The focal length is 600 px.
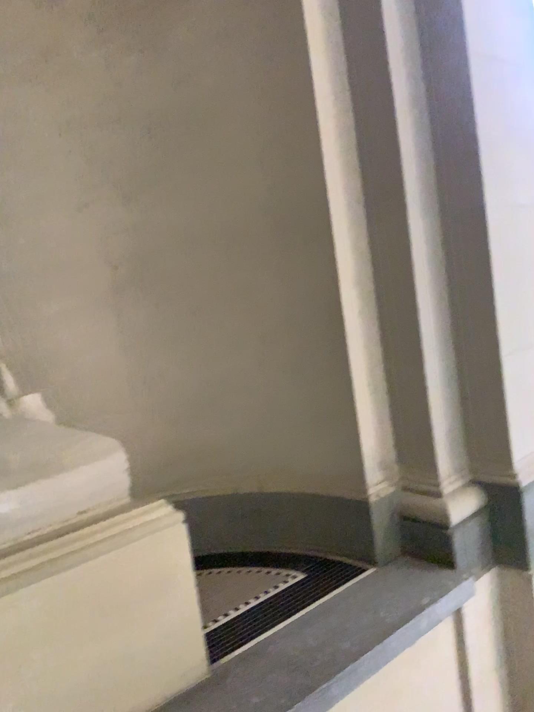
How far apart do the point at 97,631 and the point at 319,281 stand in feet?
4.28

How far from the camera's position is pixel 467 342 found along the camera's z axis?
212 cm

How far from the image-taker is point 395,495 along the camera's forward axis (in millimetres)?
2186

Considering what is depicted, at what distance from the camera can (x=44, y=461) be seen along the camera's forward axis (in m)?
1.52

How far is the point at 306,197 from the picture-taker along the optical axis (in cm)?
210

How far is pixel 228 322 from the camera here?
2.35 m

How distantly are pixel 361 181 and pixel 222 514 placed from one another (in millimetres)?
1406

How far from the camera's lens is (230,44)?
7.15 feet

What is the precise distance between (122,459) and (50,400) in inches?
33.4

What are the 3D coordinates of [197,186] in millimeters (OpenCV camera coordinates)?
(-274, -650, 2309)

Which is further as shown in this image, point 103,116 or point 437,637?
point 103,116

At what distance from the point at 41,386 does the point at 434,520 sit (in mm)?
1554

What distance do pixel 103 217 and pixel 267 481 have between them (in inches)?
48.4

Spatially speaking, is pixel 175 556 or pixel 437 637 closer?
pixel 175 556

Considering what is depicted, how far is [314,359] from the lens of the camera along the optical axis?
219cm

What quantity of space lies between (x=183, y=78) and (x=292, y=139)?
526 millimetres

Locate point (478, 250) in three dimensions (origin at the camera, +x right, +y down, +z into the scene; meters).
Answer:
(0.72, -0.35, 2.03)

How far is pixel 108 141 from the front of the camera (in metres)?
2.32

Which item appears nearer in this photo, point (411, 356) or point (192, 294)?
point (411, 356)

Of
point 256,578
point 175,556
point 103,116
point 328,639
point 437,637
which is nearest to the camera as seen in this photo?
point 175,556

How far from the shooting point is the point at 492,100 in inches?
82.4

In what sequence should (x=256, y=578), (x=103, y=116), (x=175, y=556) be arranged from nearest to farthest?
1. (x=175, y=556)
2. (x=256, y=578)
3. (x=103, y=116)

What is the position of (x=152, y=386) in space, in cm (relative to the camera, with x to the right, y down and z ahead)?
(-47, 13, 242)
